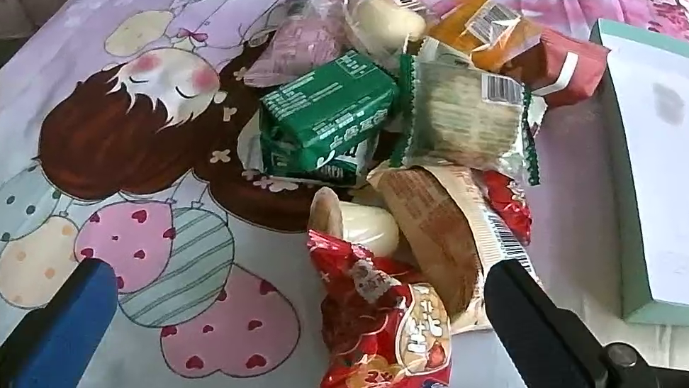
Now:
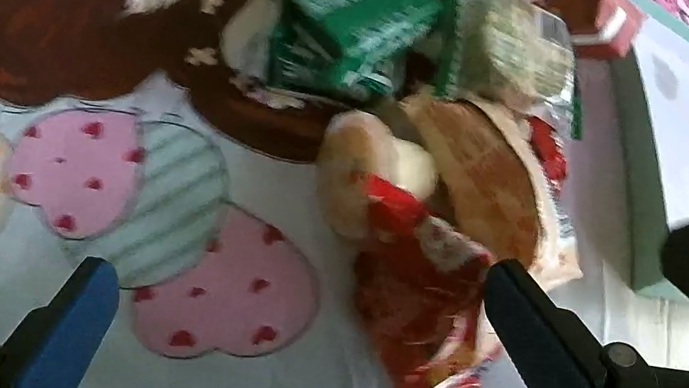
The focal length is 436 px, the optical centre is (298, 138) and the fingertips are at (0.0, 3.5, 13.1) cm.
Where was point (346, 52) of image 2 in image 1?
[306, 144]
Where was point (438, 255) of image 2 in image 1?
[364, 289]
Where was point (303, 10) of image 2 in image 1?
[273, 115]
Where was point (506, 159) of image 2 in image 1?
[449, 211]
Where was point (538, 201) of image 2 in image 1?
[478, 244]
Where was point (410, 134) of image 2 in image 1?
[376, 200]
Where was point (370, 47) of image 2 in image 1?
[328, 137]
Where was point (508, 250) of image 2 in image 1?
[459, 285]
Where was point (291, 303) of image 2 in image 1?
[277, 338]
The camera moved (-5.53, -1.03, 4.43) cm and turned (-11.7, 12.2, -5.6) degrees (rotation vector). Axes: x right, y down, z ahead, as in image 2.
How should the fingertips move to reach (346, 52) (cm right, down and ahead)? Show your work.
Same point in image 1: (306, 144)
Lens distortion: small
Without the rotation = (306, 144) rotated by (11.7, -12.2, 5.6) degrees = (215, 49)
Shift in x = 215 - 346 = -131 px
Pixels from centre = 215 - 298 = -83 px
Depth = (focal length · move right - pixels from centre · move ahead) / shift = (436 · (-5.53) - (-83) · 4.43) / (-131) = (-2411.08 - (-367.69)) / (-131) = -2043.39 / (-131) = 15.6 cm
Right of the camera = (x - centre x) · depth / focal length = (346 - 298) · 15.6 / 436 = 1.7 cm
Down from the camera = (y - centre y) · depth / focal length = (52 - 138) · 15.6 / 436 = -3.1 cm
From the fingertips = (right, down, depth) - fingertips = (1.7, -3.1, 15.6) - (0.0, 3.5, 13.1) = (1.7, -6.6, 2.5) cm
Is that point where the fingertips would close? no
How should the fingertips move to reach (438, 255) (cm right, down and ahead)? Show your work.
Same point in image 1: (364, 289)
Lens distortion: small
Without the rotation = (364, 289) rotated by (11.7, -12.2, 5.6) degrees = (260, 195)
Shift in x = 260 - 438 = -178 px
Pixels from centre = 260 - 298 = -38 px
Depth = (focal length · move right - pixels from centre · move ahead) / shift = (436 · (-5.53) - (-38) · 4.43) / (-178) = (-2411.08 - (-168.34)) / (-178) = -2242.74 / (-178) = 12.6 cm
Right of the camera ≈ 4.3 cm
Down from the camera ≈ 3.6 cm
From the fingertips = (right, down, depth) - fingertips = (4.3, 3.6, 12.6) - (0.0, 3.5, 13.1) = (4.3, 0.1, -0.5) cm
Is that point where the fingertips would close? maybe
